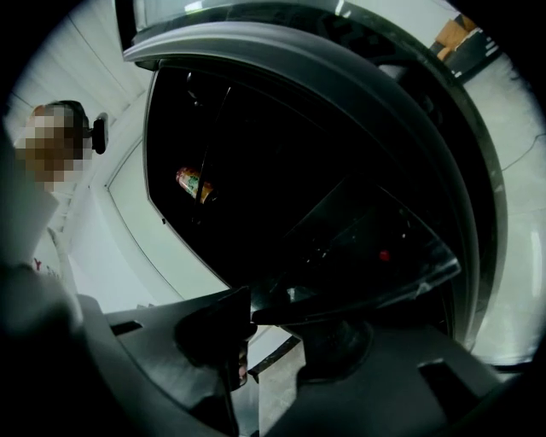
Depth reading at the point at (212,284)?
(A) 86 centimetres
(B) 39 centimetres
(C) 187 centimetres
(A)
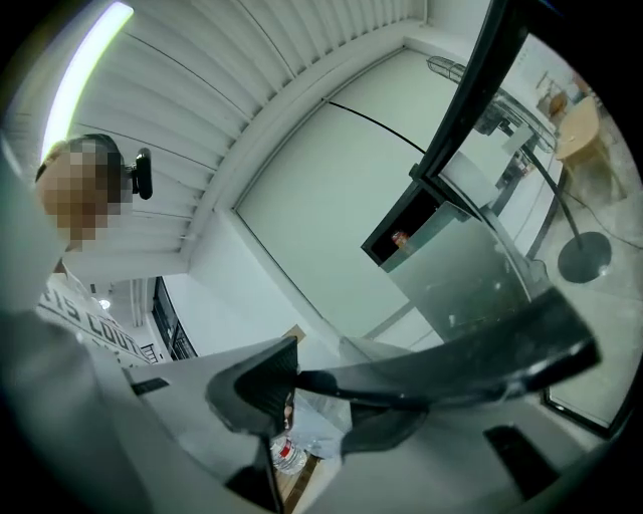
Depth reading at the point at (260,181)?
(A) 43 centimetres
(B) 152 centimetres
(C) 81 centimetres
(B)
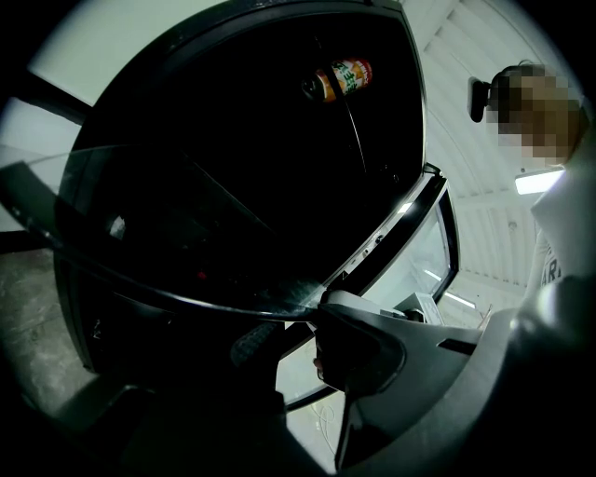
Depth reading at the point at (394,209)?
(A) 7 centimetres
(B) 13 centimetres
(C) 26 centimetres
(C)
